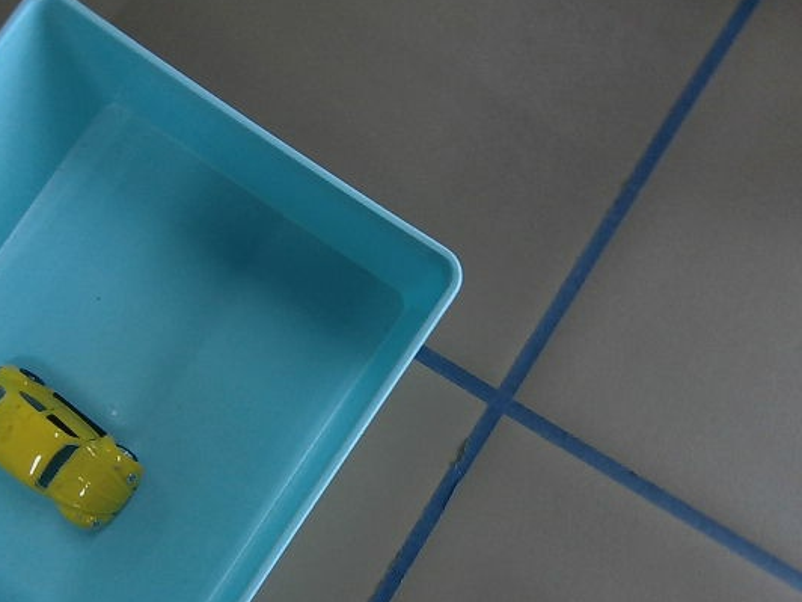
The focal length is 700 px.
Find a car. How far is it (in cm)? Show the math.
Pixel: (23, 423)
Opposite edges: (21, 481), (78, 411)
Span in pixels = sqrt((78 - 21)**2 + (481 - 411)**2) = 90 px
True span ~ 4.8 cm
Distance from the camera = focal length * true span / span in pixels = 700 * 4.8 / 90 = 37.3 cm
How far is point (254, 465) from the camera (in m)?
0.412
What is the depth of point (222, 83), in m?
0.433
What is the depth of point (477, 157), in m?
0.430
